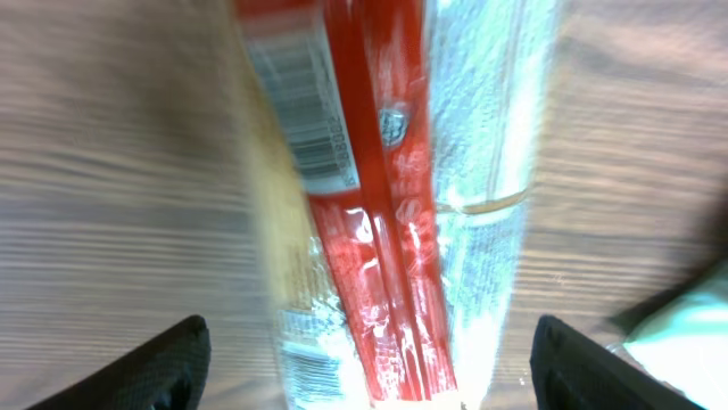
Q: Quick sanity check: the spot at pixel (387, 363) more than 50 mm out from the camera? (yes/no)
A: yes
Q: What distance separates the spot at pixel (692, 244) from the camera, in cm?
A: 14.8 cm
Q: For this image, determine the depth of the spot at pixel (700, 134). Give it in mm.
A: 126 mm
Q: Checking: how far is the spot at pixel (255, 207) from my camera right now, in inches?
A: 5.2 in
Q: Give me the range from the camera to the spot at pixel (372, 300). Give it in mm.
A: 101 mm
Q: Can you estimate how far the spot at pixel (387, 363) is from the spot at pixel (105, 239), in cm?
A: 11.2 cm
